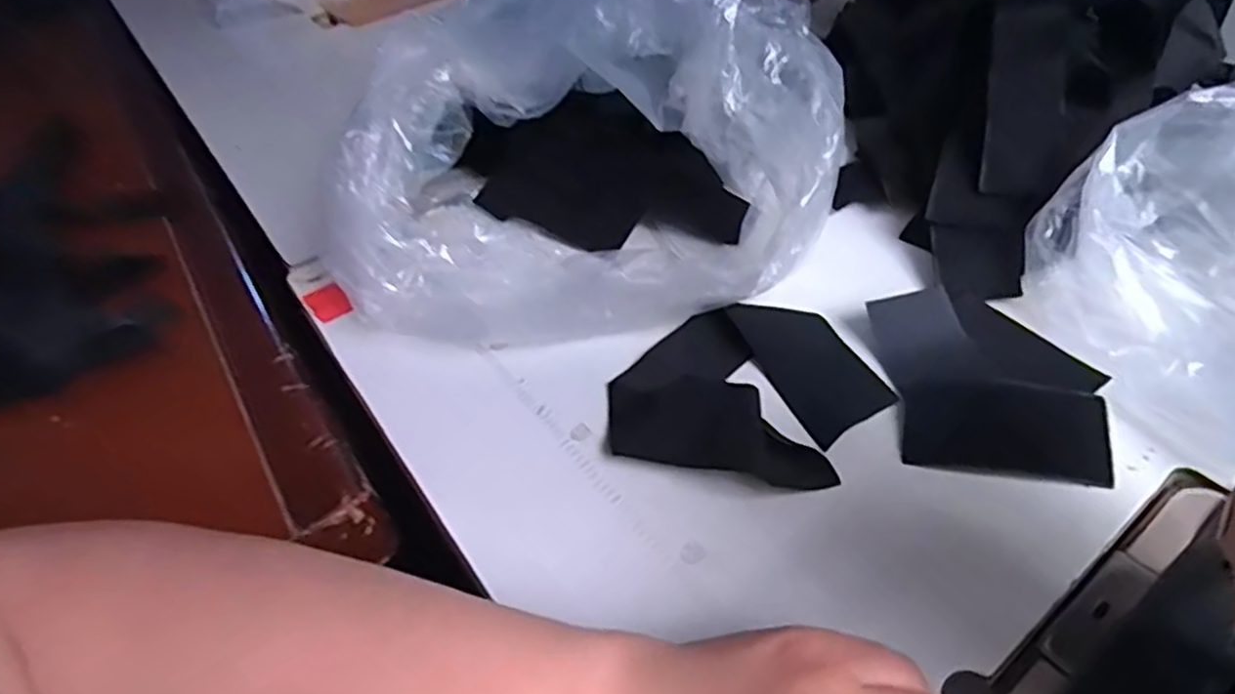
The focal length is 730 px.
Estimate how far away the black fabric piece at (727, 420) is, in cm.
40.7
